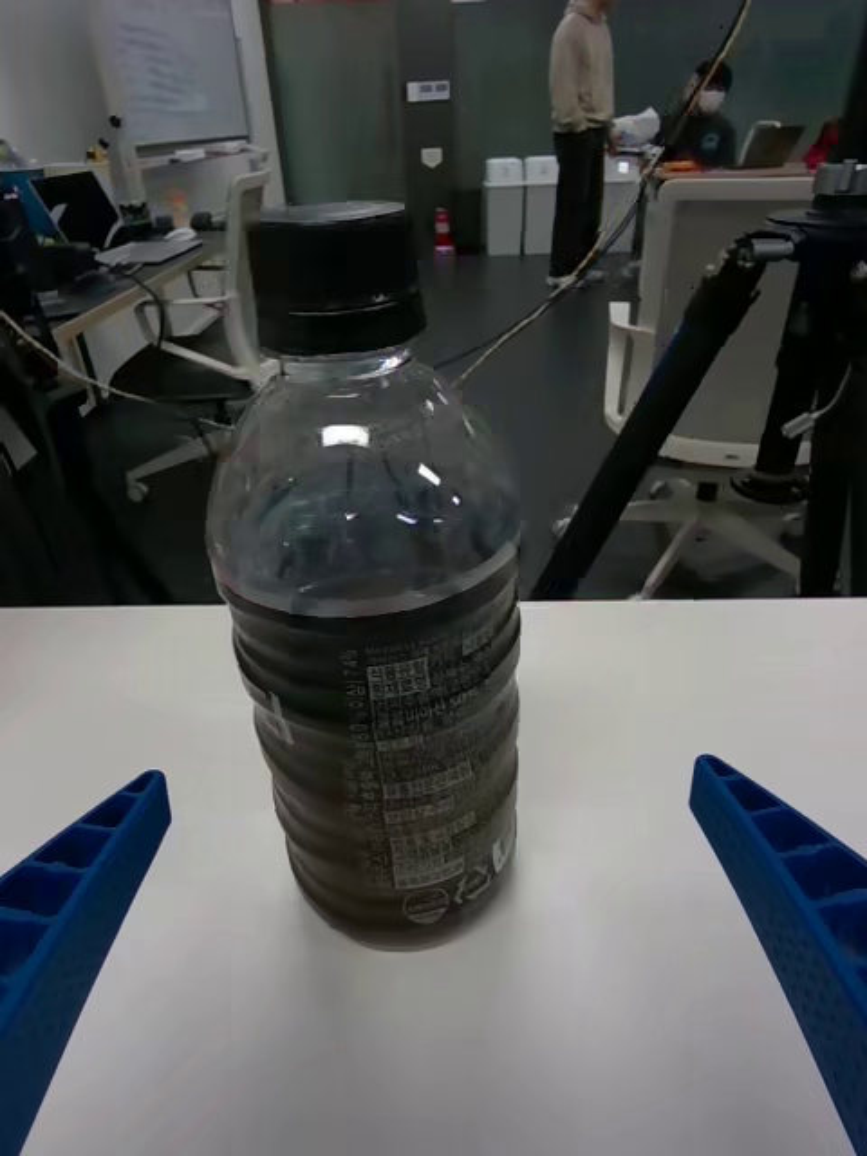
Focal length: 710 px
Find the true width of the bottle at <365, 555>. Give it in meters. I'd say 0.061 m.
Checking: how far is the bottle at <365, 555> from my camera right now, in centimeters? Estimated at 12.7 cm.
